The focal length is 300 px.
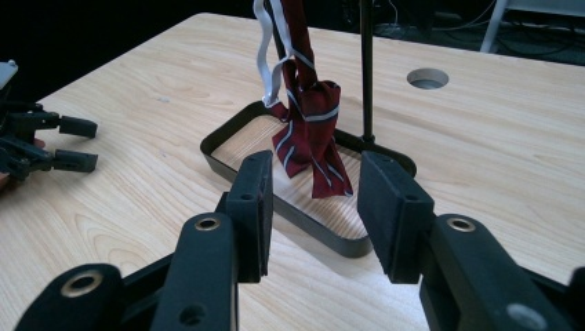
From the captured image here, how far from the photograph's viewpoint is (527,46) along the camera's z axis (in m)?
1.511

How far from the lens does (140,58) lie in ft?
1.857

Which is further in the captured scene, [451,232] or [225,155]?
[225,155]

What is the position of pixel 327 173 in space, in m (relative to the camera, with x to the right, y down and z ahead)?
(0.029, 0.006, 0.244)

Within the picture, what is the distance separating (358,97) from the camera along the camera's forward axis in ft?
1.230

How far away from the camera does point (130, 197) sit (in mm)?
319

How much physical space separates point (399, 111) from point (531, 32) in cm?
181.7

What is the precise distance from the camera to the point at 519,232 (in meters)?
0.228

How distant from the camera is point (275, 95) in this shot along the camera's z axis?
0.880 ft

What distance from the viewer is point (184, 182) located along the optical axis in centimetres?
32.2

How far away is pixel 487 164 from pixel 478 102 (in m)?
0.095

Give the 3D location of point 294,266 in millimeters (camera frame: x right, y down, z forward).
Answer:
(2, 81, 239)

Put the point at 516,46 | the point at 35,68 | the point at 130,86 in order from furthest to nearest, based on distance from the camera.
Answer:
the point at 516,46 > the point at 35,68 > the point at 130,86

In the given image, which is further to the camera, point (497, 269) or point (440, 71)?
point (440, 71)

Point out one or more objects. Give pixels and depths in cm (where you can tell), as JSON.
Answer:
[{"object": "striped maroon tie", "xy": [311, 130]}, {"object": "white strap", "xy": [264, 61], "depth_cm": 24.3}]

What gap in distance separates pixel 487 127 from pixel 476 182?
7.9 centimetres

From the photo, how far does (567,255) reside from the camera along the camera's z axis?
0.211 meters

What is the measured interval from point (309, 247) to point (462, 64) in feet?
1.060
